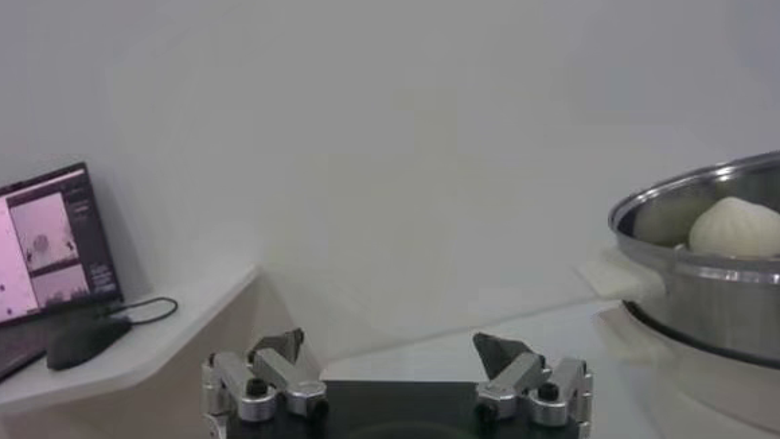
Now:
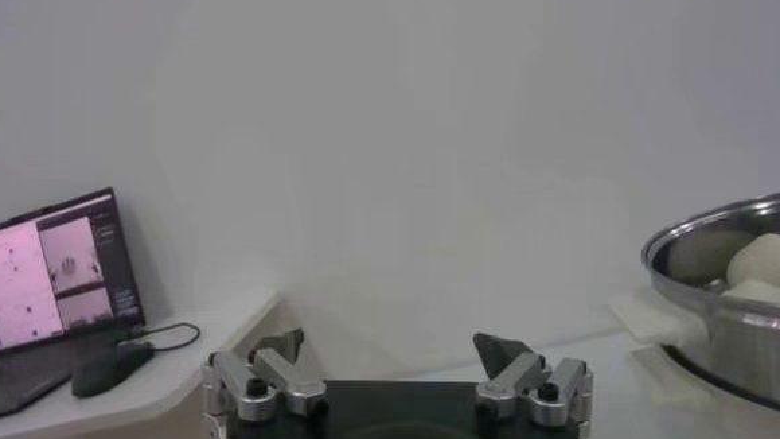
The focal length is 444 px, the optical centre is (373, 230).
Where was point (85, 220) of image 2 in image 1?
[57, 195]
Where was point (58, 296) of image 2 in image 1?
[32, 274]
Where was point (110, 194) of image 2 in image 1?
[83, 169]
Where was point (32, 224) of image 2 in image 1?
[3, 200]
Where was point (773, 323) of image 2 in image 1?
[727, 275]
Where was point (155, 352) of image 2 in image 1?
[132, 325]
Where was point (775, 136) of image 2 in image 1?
[741, 108]
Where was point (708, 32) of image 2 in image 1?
[679, 4]
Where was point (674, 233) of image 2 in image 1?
[640, 199]
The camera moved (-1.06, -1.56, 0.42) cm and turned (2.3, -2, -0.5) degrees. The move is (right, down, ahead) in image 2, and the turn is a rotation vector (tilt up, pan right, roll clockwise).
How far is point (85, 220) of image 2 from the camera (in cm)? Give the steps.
Same point in image 1: (57, 195)
Lens distortion: small
Corrected for the turn = (57, 195) rotated by (-2.3, 2, 0.5) degrees = (81, 211)
Parallax in y = 211 - 220 = -9 px, too small to triangulate
Depth by eye ≈ 78.2 cm
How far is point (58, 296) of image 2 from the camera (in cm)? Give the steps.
Same point in image 1: (32, 274)
Lens distortion: small
Corrected for the turn = (32, 274) rotated by (-2.3, 2, 0.5) degrees = (54, 288)
Parallax in y = 288 - 296 = -8 px, too small to triangulate
Depth by eye ≈ 80.2 cm
